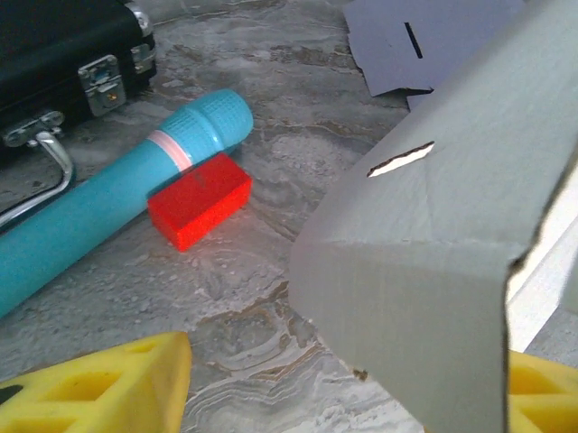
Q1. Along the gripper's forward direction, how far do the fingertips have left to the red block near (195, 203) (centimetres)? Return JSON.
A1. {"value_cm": 12.6}

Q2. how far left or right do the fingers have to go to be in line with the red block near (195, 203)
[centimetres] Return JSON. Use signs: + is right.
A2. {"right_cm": -6.1}

